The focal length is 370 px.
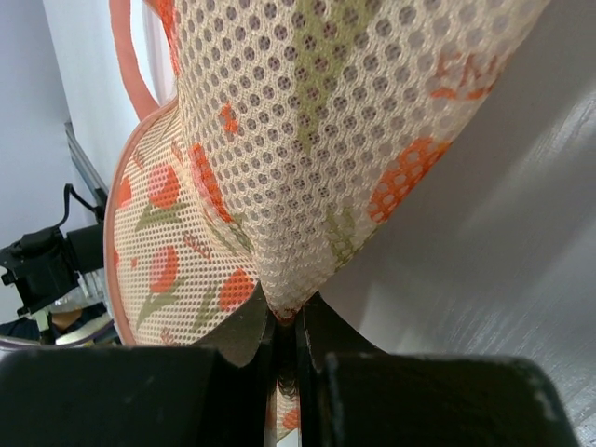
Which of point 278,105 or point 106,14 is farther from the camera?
point 106,14

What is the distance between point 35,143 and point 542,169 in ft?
2.66

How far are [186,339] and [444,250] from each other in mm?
127

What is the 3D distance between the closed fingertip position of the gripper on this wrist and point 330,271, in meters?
0.05

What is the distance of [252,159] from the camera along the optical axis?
3.19 inches

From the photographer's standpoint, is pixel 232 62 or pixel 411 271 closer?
pixel 232 62

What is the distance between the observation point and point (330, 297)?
6.84 inches

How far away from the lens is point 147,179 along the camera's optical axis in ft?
0.63

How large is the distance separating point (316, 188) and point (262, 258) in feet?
0.08

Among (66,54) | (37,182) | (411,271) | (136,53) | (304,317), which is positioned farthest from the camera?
(37,182)

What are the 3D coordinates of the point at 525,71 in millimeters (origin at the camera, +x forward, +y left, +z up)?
(83, -52, 36)

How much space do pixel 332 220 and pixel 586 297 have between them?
6.5cm

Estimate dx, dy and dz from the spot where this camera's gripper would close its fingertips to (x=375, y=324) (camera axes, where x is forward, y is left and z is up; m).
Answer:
(0.004, -0.036, -0.021)

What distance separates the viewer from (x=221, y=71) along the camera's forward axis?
7.5 centimetres

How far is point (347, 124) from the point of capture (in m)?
0.07

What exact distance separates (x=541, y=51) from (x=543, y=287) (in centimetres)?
5.8

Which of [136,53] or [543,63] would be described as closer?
[543,63]

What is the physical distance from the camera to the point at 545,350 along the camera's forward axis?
10.0 centimetres

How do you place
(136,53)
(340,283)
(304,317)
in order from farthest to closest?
1. (136,53)
2. (340,283)
3. (304,317)

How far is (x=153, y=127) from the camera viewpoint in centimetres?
18.6

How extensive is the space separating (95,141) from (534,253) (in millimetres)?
543

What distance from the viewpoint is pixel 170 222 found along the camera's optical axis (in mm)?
185

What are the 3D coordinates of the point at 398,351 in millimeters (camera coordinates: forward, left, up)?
(148, -41, -51)

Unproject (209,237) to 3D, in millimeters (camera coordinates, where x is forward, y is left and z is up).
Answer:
(165, 40, -5)

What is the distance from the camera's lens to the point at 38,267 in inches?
17.04

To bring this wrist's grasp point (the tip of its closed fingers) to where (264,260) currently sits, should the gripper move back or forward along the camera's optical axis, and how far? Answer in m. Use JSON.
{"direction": "back", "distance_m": 0.056}

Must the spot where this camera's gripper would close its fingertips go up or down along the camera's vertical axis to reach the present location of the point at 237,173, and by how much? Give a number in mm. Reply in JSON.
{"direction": "up", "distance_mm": 33}
